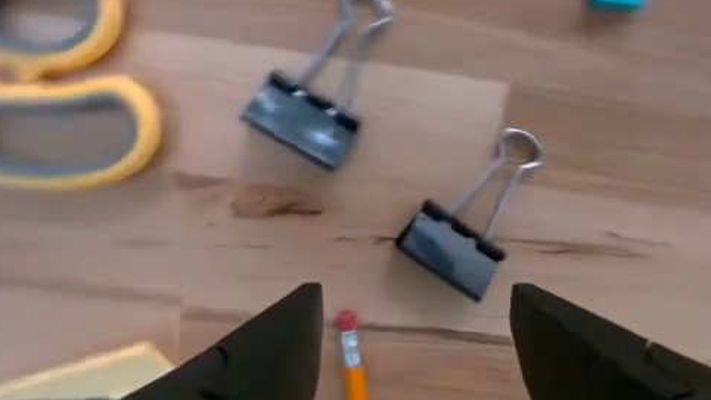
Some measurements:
In the camera image, which side of the orange pencil at (356, 383) is the hand on: right or left?
1: right
2: left
1

Will the fingertips go beyond the orange pencil at (356, 383) if the gripper is pushed forward 20 millimeters?
1: No
2: Yes
1

